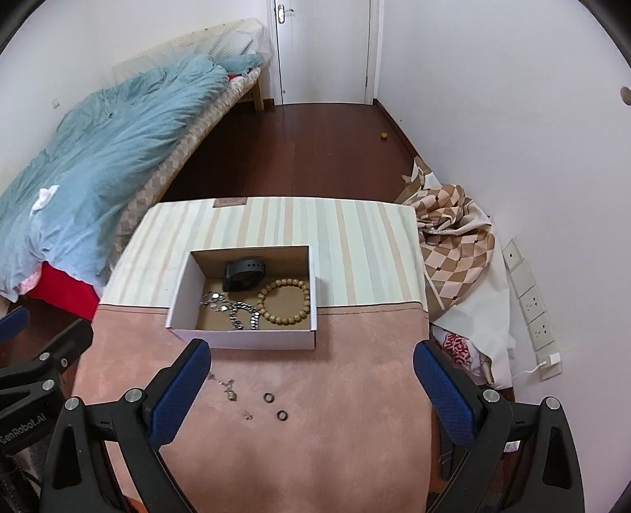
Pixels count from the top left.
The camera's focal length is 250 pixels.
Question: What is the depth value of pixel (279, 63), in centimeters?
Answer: About 175.2 cm

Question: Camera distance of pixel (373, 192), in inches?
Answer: About 48.5 in

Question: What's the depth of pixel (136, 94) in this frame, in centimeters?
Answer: About 117.0 cm

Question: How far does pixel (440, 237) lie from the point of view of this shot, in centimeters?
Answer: About 76.7 cm

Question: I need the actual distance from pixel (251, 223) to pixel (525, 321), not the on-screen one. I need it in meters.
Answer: About 0.787 m

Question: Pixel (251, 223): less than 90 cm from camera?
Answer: Yes

